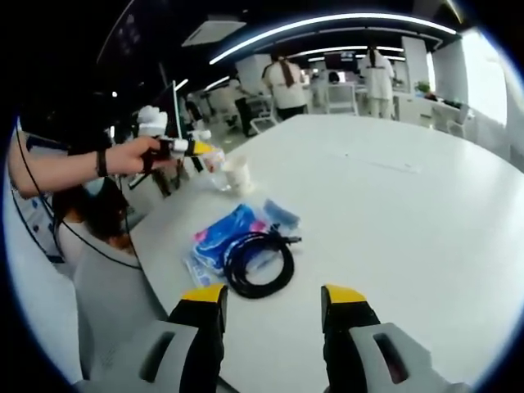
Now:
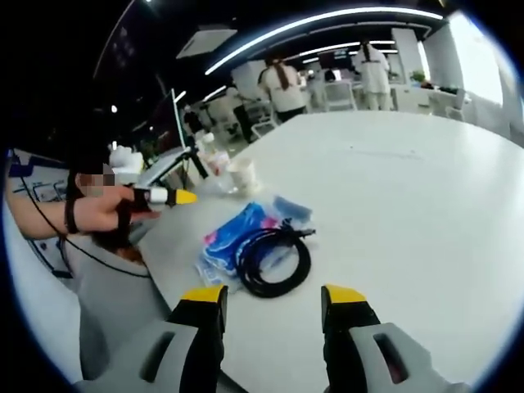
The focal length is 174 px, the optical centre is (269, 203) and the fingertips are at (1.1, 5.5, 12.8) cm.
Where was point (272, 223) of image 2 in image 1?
[261, 226]
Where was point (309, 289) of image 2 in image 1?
[291, 293]
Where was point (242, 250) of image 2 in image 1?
[231, 250]
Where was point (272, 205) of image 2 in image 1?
[262, 209]
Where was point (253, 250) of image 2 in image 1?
[241, 251]
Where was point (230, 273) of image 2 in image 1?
[218, 271]
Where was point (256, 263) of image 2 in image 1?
[243, 264]
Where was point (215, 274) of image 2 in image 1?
[204, 272]
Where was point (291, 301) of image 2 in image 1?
[275, 303]
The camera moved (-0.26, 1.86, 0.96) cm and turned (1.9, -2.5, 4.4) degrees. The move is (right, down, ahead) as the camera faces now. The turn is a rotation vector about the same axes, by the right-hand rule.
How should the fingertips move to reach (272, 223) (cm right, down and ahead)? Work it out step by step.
Match in image 1: (261, 226)
Lens distortion: small
With the camera's turn undone = (261, 226) rotated by (-1.9, 2.5, -4.4) degrees = (271, 232)
Shift in y = 232 - 223 = 9 px, too small to triangulate
Estimated depth ~ 30.1 cm
Right of the camera = (x - centre x) * depth / focal length = (272 - 269) * 30.1 / 174 = 0.5 cm
Down from the camera = (y - centre y) * depth / focal length = (223 - 203) * 30.1 / 174 = 3.5 cm
Offset = (right, down, depth) - fingertips = (0.5, 3.5, 30.1) - (1.1, 5.5, 12.8) = (-0.6, -2.0, 17.3) cm
Is that point where the fingertips would close? no
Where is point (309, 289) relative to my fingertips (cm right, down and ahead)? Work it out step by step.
Match in image 1: (291, 293)
Lens distortion: too large to triangulate
Estimated depth ~ 20.4 cm
Right of the camera ~ 5.2 cm
Down from the camera ~ 11.3 cm
Offset = (right, down, depth) - fingertips = (5.2, 11.3, 20.4) - (1.1, 5.5, 12.8) = (4.1, 5.8, 7.6) cm
Is that point where the fingertips would close? no
